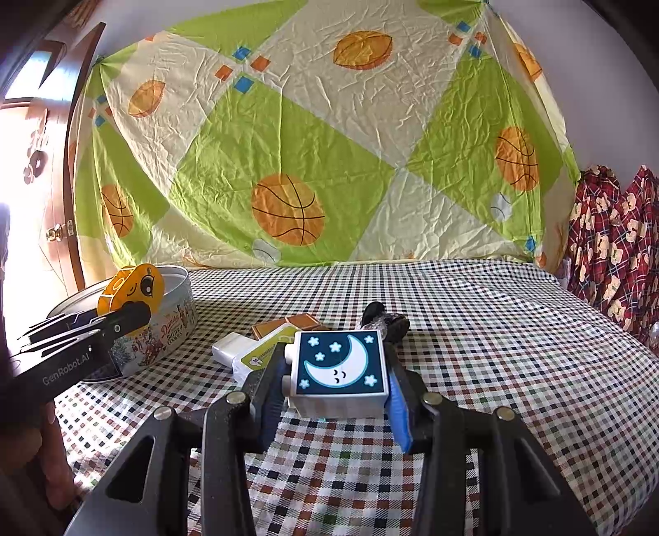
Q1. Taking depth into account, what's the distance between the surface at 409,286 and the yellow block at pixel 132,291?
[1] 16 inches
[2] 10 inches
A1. [1] 16 inches

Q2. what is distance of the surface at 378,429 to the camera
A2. 6 inches.

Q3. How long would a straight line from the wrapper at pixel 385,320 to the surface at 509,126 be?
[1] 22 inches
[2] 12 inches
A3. [1] 22 inches

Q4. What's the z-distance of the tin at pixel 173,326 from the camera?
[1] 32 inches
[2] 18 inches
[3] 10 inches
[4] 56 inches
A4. [3] 10 inches

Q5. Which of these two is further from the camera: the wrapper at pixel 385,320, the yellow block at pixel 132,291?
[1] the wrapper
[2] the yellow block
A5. [1] the wrapper

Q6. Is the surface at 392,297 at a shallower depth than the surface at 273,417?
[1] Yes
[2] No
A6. [2] No

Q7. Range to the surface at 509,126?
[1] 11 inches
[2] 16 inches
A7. [2] 16 inches

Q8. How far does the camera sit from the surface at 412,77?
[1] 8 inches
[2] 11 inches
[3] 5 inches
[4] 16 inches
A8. [4] 16 inches

